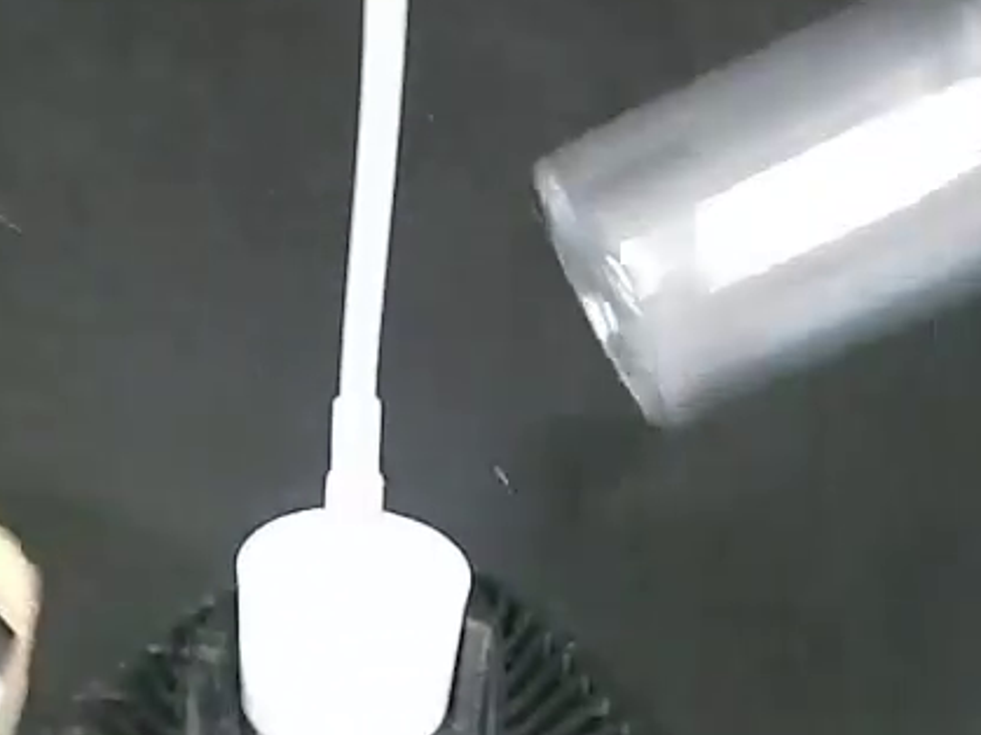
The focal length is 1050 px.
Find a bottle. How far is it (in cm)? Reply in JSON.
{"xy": [858, 176], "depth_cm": 19.0}
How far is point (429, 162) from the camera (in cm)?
18.7
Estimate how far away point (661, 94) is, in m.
0.184
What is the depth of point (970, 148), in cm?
18.9
